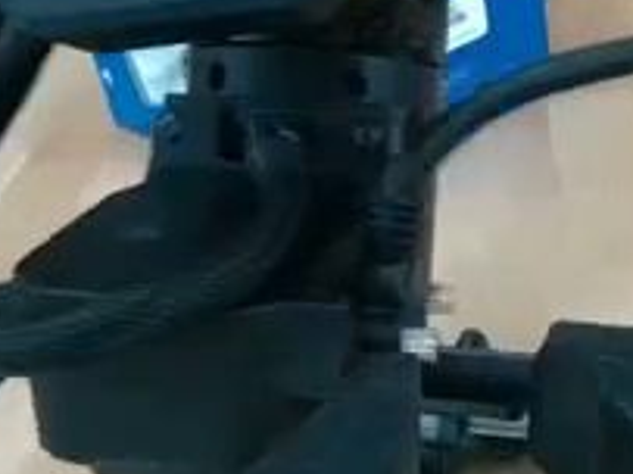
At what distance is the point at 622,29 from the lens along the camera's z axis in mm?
570

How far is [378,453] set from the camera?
3.12 inches

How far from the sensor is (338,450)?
0.080m

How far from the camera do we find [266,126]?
166mm

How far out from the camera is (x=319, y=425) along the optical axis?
0.086m

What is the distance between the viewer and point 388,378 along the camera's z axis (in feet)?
0.319

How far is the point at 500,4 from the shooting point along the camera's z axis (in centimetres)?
50.1

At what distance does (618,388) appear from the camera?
0.091 metres

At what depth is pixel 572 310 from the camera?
36.4 centimetres
